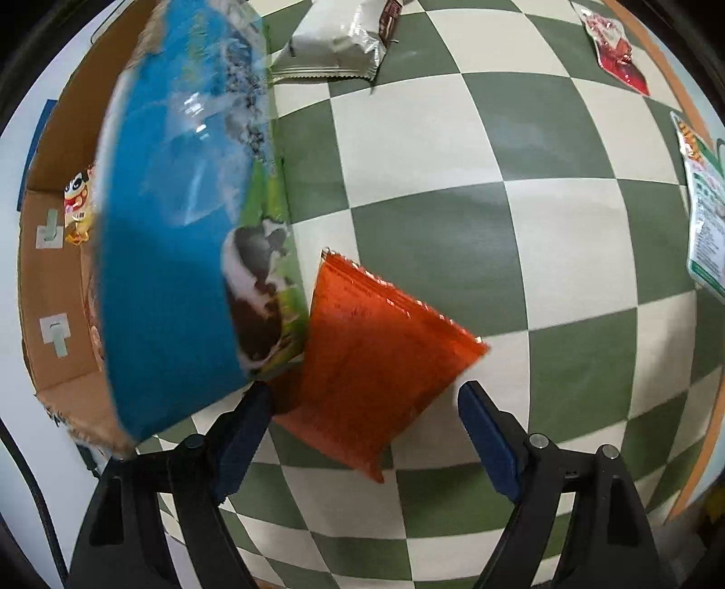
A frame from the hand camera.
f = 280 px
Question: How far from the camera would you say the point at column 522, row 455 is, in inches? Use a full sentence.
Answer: The point at column 522, row 455 appears at a camera distance of 2.4 in.

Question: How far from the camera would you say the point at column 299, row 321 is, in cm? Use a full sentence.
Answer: The point at column 299, row 321 is at a depth of 11.9 cm.

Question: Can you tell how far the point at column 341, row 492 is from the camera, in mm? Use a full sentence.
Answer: Along the camera's viewing axis, the point at column 341, row 492 is 139 mm out.

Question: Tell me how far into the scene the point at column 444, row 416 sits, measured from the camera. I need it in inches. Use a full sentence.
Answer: Relative to the camera, the point at column 444, row 416 sits at a depth of 4.7 in.

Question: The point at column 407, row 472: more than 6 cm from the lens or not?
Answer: yes

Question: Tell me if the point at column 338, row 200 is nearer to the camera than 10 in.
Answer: yes

